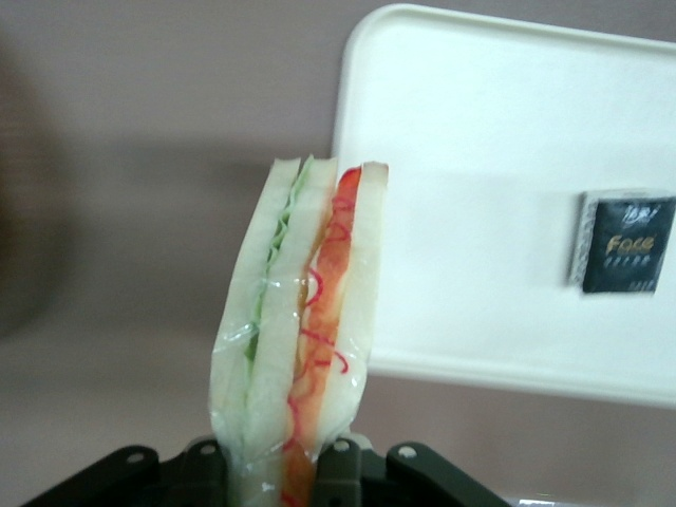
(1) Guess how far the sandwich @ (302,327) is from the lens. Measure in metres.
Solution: Roughly 0.122 m.
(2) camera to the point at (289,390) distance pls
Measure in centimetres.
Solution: The camera is 11.3 cm from the point at (289,390).
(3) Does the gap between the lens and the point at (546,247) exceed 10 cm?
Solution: yes
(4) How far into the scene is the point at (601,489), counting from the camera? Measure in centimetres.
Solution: Around 40.0 cm.
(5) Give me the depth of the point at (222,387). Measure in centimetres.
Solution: Roughly 11.7 cm.
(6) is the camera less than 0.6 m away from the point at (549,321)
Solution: yes
